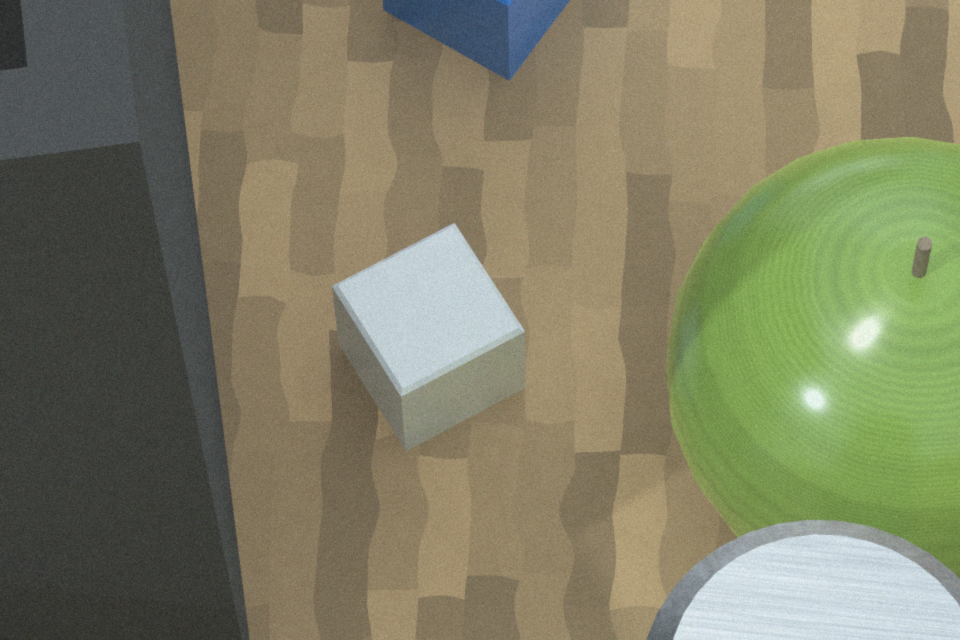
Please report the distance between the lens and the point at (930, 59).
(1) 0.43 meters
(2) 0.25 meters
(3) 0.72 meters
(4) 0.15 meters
3
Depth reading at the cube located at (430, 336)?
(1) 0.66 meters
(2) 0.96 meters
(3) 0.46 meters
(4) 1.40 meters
1
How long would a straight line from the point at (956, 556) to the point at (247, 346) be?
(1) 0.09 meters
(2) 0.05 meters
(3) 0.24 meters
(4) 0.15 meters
4
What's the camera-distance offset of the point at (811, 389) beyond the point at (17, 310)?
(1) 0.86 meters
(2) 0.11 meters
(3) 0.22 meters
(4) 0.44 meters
2
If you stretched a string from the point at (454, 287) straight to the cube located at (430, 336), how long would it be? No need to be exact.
0.01 meters
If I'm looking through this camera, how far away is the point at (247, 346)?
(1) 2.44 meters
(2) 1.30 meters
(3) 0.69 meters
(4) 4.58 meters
3
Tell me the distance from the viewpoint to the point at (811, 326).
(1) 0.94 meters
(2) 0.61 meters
2
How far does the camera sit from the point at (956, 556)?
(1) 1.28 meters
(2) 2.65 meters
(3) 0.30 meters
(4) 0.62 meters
4
